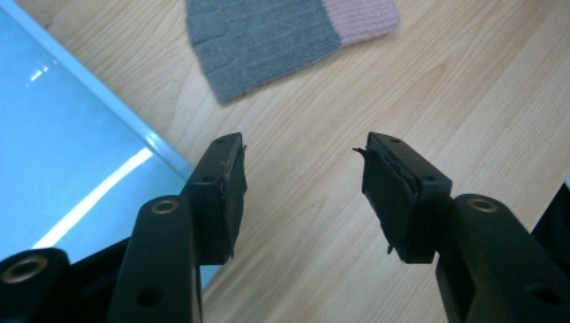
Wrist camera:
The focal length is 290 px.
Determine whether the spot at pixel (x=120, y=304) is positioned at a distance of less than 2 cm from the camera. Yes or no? no
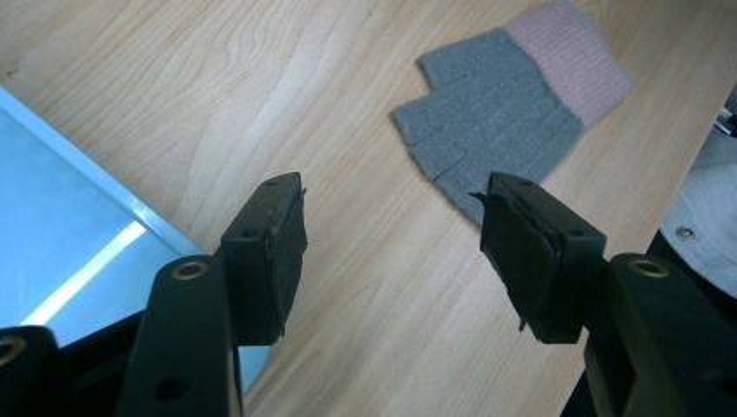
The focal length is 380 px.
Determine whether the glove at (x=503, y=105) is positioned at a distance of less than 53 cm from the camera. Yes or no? yes
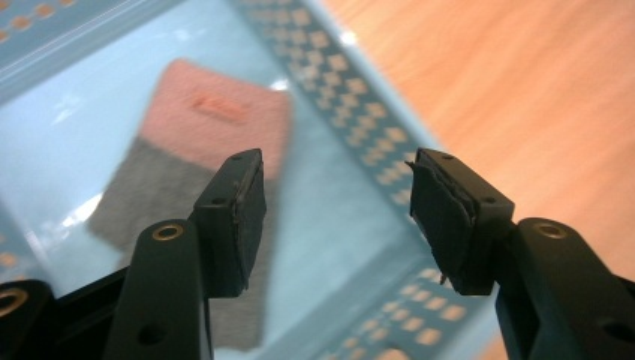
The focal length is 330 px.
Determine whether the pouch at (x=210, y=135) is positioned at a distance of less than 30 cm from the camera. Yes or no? yes
